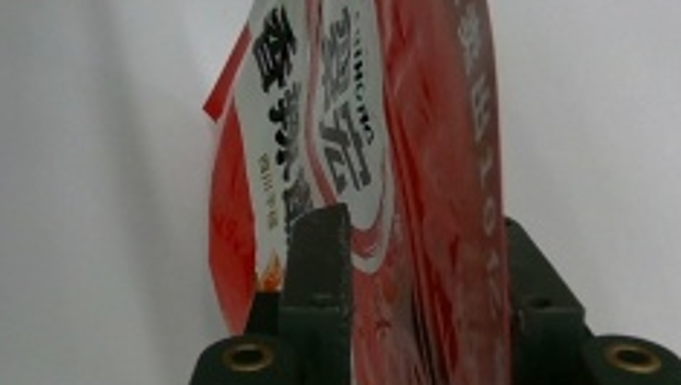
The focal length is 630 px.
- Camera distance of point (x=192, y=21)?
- 32.6 centimeters.
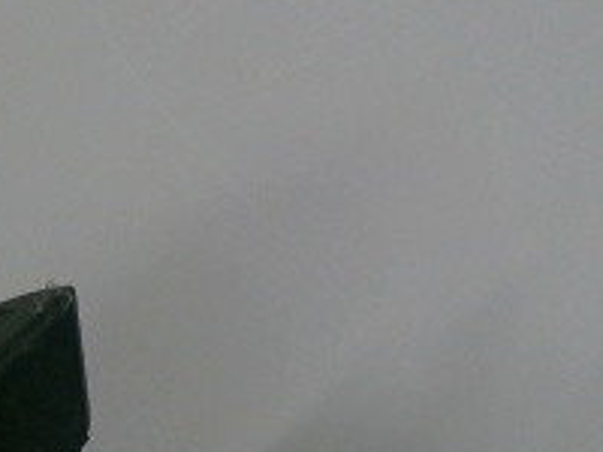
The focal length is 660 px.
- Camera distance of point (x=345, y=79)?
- 21.1 centimeters.
